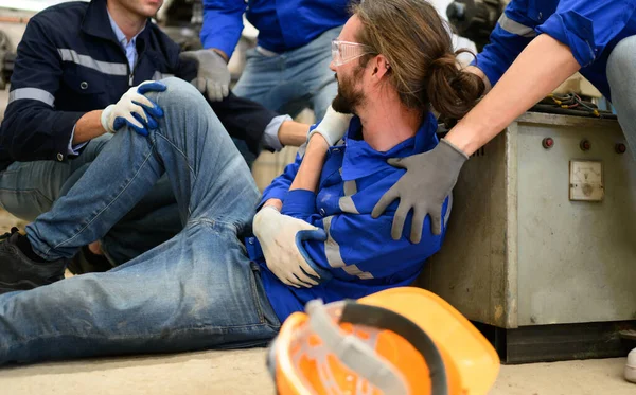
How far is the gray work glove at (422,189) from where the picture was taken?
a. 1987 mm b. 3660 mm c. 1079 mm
a
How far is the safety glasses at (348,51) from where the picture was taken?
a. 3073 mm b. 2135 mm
b
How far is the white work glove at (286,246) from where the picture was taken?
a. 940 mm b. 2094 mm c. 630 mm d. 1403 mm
b
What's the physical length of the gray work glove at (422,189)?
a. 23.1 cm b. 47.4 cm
a
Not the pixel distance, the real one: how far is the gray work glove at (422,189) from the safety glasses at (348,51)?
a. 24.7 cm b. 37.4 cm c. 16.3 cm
b
